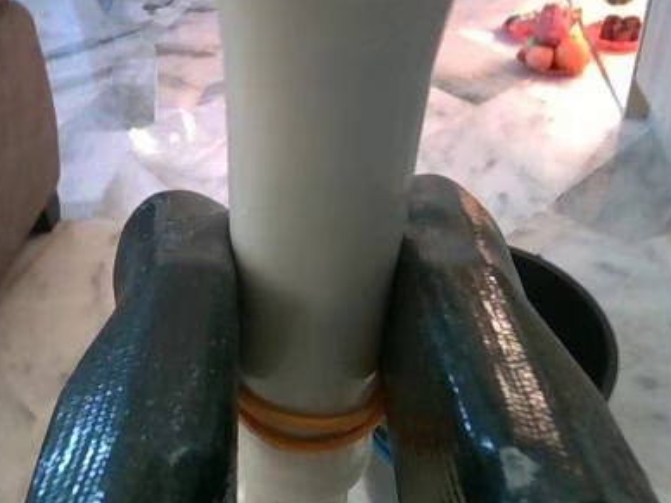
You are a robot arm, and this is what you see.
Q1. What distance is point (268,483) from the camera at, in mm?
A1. 103 mm

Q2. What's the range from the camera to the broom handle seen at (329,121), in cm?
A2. 6.7 cm

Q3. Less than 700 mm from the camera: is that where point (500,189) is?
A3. no

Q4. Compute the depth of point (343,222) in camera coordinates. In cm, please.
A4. 7.5 cm

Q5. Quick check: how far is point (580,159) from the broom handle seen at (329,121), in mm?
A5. 1430 mm

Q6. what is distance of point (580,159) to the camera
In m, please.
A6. 1.408 m

